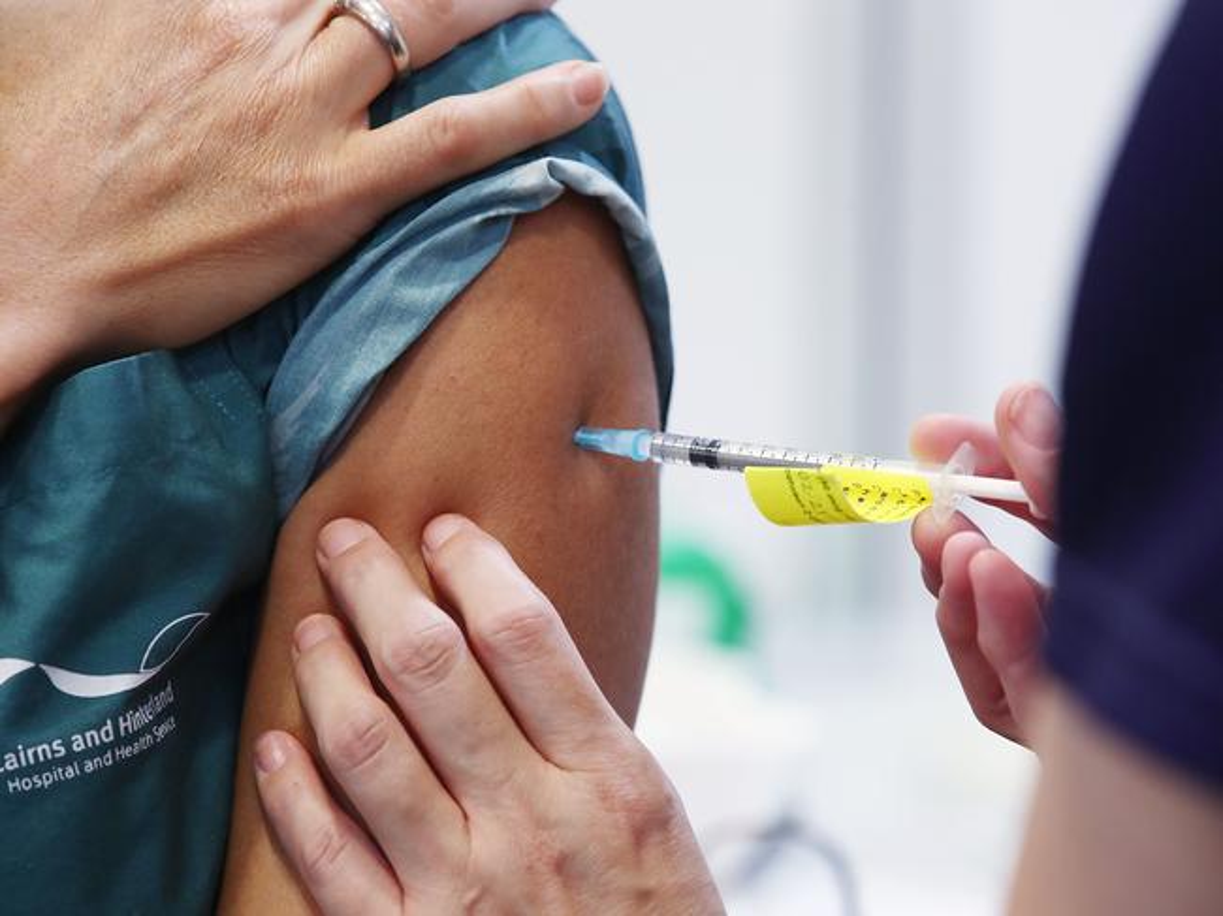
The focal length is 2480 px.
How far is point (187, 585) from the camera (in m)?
0.645
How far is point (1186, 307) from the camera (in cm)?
41.9
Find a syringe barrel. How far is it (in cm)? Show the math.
Pixel: (738, 454)
Opposite edges: (650, 448), (875, 463)
Apparent span = sqrt((875 - 650)**2 + (463 - 448)**2) = 225 px
True span ~ 6.3 cm
Distance from the camera = focal length * true span / apparent span = 2480 * 6.3 / 225 = 69.4 cm
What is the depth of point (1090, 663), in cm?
42.0
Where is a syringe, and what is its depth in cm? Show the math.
Pixel: (781, 458)
Opposite edges: (574, 435), (1022, 488)
Apparent span = sqrt((1022 - 574)**2 + (488 - 435)**2) = 451 px
True span ~ 12.3 cm
Distance from the camera = focal length * true span / apparent span = 2480 * 12.3 / 451 = 67.6 cm
